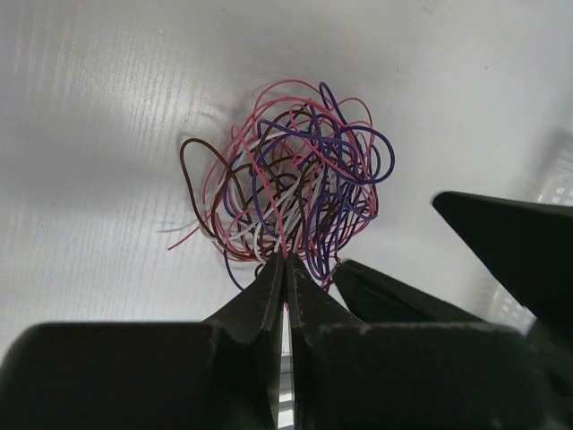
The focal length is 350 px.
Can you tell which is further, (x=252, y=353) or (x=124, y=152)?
(x=124, y=152)

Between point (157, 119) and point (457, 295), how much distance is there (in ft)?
1.158

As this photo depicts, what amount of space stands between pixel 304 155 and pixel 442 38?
143 millimetres

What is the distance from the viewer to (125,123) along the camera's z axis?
0.569 ft

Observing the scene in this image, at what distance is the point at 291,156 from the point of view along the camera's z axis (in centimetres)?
21.7

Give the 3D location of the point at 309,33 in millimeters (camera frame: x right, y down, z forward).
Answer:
(18, -111, 201)

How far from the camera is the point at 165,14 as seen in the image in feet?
0.543

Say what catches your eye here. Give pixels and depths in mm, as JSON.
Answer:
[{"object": "table", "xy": [89, 90], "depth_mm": 162}]

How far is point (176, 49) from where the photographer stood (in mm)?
173

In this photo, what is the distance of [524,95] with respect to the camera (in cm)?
31.8

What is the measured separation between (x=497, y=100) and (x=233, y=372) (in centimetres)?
34.8

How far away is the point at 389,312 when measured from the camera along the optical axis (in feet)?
0.422

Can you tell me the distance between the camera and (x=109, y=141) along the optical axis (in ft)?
0.567

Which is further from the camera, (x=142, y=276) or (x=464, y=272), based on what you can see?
(x=464, y=272)

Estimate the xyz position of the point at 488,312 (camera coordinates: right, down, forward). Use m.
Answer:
(0.261, 0.109, 0.424)

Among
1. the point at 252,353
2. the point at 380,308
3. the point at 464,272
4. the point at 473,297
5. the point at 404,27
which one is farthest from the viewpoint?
the point at 473,297

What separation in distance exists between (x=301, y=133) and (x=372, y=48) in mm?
84

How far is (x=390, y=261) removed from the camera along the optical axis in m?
0.300
